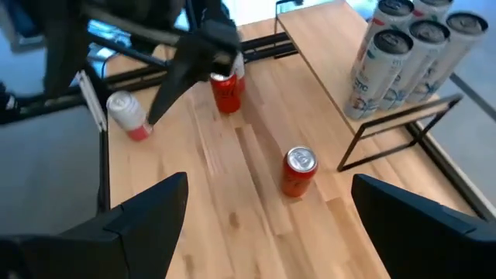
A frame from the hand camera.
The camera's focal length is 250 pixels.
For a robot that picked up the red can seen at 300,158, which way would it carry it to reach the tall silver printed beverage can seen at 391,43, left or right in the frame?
Right.
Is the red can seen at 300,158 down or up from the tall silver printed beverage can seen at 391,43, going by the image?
Down.
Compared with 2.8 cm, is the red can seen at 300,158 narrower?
No.
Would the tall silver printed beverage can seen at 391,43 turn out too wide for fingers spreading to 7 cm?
No.
